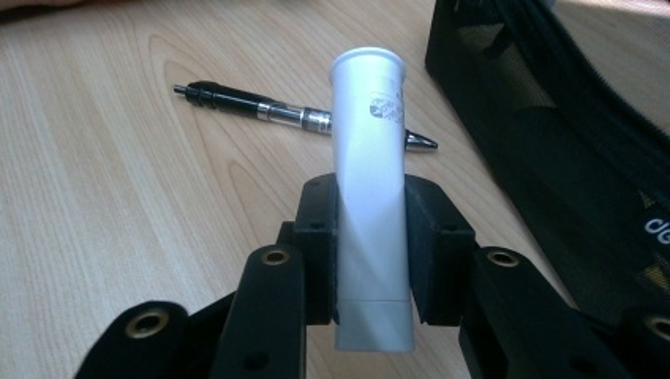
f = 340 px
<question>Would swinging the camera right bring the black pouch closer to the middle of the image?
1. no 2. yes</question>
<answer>2. yes</answer>
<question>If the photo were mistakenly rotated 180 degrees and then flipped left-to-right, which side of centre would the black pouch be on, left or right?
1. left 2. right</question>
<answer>2. right</answer>
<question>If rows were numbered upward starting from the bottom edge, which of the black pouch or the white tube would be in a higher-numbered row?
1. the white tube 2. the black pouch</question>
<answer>1. the white tube</answer>
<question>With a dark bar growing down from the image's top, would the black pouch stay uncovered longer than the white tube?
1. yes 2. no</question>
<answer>1. yes</answer>
